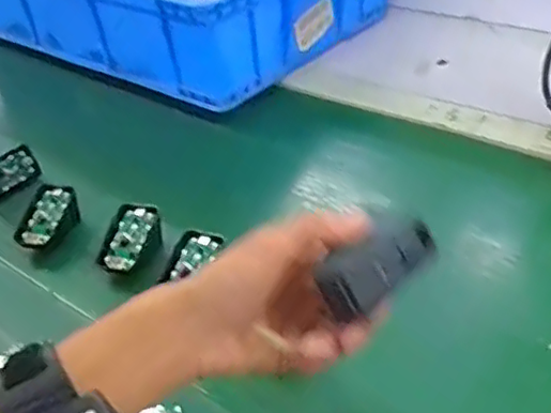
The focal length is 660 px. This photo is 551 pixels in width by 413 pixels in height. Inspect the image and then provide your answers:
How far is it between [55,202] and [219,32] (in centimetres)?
27.5

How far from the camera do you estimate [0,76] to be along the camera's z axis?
1103 mm

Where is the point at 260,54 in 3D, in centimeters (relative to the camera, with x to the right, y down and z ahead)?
(-1.8, -18.8, 80.6)

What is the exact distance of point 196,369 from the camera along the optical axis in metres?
0.359

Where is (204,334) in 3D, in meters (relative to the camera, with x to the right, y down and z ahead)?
(-0.037, 0.068, 0.354)

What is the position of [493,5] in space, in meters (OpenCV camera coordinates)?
(0.332, -0.305, 0.979)

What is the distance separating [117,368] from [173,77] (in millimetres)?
517

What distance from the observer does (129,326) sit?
1.144 ft

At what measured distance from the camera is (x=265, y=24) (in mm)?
788

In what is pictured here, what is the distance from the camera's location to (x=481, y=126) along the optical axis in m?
0.719

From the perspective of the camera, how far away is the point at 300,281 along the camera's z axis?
0.377m

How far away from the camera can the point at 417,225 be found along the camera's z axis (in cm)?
35.9

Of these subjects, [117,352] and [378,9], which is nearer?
[117,352]

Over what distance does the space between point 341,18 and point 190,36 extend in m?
0.254

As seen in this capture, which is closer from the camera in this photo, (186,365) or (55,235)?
(186,365)

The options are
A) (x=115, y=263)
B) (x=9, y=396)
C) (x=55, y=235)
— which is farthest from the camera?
(x=55, y=235)

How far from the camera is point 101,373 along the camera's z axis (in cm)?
33.8

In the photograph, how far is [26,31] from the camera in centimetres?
98.7

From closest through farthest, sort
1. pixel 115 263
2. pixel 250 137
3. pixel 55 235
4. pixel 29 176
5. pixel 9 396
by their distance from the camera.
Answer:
pixel 9 396, pixel 115 263, pixel 55 235, pixel 29 176, pixel 250 137

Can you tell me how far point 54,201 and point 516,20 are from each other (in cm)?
70.5

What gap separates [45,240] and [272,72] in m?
0.363

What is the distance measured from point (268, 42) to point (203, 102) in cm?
10.9

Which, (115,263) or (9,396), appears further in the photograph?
(115,263)
